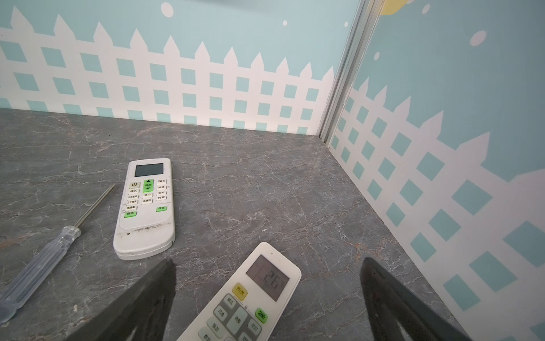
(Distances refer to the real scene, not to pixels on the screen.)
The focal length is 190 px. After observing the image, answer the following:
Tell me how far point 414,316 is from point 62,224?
315 mm

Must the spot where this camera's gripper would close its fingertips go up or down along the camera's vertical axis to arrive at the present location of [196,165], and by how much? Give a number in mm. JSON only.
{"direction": "up", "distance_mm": 47}

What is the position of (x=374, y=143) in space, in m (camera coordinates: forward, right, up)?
(0.391, 0.217, 0.038)

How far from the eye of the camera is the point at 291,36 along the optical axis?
16.33 inches

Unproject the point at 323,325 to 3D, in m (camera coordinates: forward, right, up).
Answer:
(0.182, 0.053, -0.146)

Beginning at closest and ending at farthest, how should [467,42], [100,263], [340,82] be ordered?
1. [100,263]
2. [467,42]
3. [340,82]

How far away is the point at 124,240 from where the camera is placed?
0.19 m

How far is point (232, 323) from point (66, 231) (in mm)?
188

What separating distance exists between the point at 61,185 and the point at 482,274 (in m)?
0.53

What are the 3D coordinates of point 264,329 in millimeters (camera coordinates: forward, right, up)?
(159, -3, -130)

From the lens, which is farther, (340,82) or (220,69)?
(340,82)

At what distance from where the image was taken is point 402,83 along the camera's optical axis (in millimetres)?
332

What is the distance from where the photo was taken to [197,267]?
0.20 m

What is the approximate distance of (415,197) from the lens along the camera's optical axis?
0.30m

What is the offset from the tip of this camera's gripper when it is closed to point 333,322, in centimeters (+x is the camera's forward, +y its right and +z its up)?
(9.1, 6.5, -9.5)

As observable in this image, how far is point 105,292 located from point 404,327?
22.7cm

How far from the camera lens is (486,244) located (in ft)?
0.72

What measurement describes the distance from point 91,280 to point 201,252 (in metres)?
0.10

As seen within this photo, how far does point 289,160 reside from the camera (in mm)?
393

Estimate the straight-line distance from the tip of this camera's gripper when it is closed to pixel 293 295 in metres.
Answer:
0.13

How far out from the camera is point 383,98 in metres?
0.37

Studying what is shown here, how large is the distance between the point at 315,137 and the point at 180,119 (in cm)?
34.3

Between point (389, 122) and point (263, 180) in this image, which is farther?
point (389, 122)

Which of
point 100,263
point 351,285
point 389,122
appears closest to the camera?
point 100,263

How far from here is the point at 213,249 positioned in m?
0.22

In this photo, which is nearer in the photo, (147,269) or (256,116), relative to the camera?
(147,269)

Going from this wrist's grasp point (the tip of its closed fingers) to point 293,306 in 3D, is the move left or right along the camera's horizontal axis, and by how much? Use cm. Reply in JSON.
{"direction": "right", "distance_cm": 2.7}
